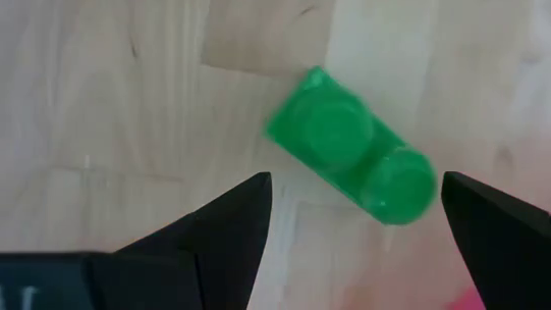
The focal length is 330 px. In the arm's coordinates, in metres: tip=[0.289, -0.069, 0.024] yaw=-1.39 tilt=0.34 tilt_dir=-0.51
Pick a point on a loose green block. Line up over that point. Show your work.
Loose green block: pixel (348, 163)
Going straight down, the gripper lands at: (356, 183)
Error right in the picture ≈ -0.004 m
Error up in the picture ≈ 0.008 m
Picture right, in the arm's axes = (cos(yaw), sin(yaw)) = (cos(-1.39), sin(-1.39)) = (0.180, -0.984)
Picture up, in the arm's axes = (-sin(yaw), cos(yaw)) = (0.984, 0.180)
Move = error right · picture right + error up · picture up = -0.004 · (0.180, -0.984) + 0.008 · (0.984, 0.180) = (0.007, 0.005) m
Target = tip + move = (0.289, -0.069) + (0.007, 0.005) = (0.296, -0.064) m
Length of the move = √(0.007² + 0.005²) = 0.009 m
Lined up already (within 0.02 m)? 0.009 < 0.02, so yes
